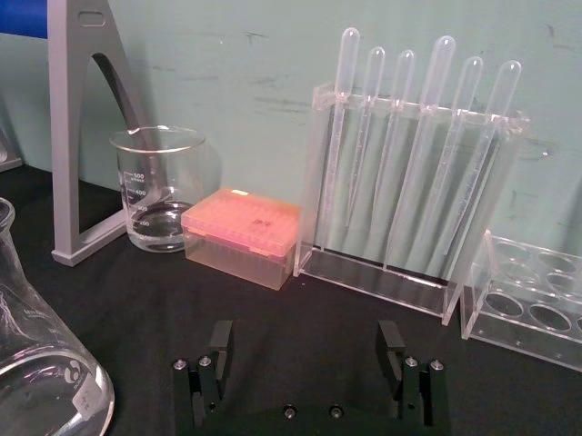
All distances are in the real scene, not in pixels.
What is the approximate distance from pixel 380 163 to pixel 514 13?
0.15 meters

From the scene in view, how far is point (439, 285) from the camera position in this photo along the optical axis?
1.217ft

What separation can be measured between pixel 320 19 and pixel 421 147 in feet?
0.49

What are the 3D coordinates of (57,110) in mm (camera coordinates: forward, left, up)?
(316, 206, 96)

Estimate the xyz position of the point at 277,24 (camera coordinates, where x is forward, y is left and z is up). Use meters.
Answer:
(0.338, 0.010, 0.184)

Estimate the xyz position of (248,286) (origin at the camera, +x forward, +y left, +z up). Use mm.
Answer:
(354, 40, -68)

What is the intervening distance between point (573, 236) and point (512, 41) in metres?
0.18

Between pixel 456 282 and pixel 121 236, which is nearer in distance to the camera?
pixel 456 282

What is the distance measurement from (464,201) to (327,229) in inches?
5.65

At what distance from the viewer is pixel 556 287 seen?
288 millimetres

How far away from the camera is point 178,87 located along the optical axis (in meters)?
0.41

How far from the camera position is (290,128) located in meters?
0.38

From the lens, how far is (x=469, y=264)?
12.59 inches

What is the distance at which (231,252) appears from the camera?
35.3 centimetres

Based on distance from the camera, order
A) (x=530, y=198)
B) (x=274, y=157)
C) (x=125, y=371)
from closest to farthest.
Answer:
(x=125, y=371) < (x=530, y=198) < (x=274, y=157)

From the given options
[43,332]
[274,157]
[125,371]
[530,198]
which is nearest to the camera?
[43,332]

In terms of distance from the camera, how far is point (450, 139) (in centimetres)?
31.0

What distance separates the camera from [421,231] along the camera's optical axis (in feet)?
1.21

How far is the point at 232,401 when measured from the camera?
0.25m

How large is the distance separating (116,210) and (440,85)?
15.68 inches

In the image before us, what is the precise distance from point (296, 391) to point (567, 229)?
27.9 cm

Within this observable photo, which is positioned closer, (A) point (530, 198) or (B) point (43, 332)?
(B) point (43, 332)
